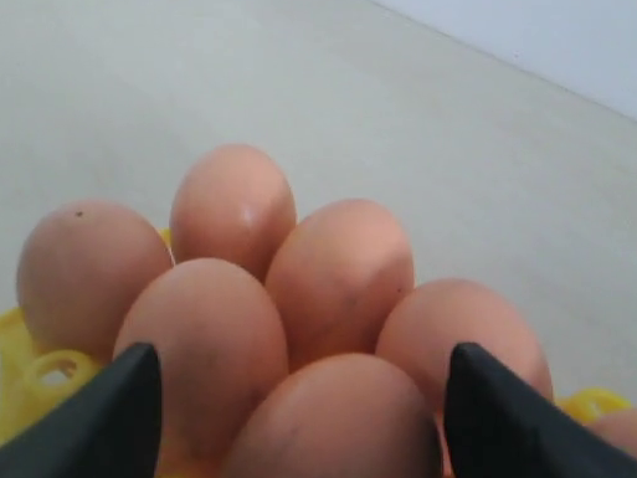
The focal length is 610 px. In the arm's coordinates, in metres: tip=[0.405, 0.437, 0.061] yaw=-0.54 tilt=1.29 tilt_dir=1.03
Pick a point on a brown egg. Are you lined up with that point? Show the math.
Brown egg: at (91, 256)
Going straight down, the gripper lands at: (308, 384)
Error right in the picture ≈ -0.057 m
Error up in the picture ≈ 0.049 m
Picture right, in the arm's axes = (cos(yaw), sin(yaw)) = (cos(-0.54), sin(-0.54)) = (0.858, -0.514)
Picture up, in the arm's axes = (-sin(yaw), cos(yaw)) = (0.514, 0.858)
Move = error right × picture right + error up × picture up = -0.057 × (0.858, -0.514) + 0.049 × (0.514, 0.858) = (-0.024, 0.071) m
Target = tip + move = (0.405, 0.437) + (-0.024, 0.071) = (0.381, 0.508) m
Distance to move = √((-0.024)² + 0.071²) = 0.075 m
Lined up (within 0.02 m)? 0.075 ≥ 0.02, so no
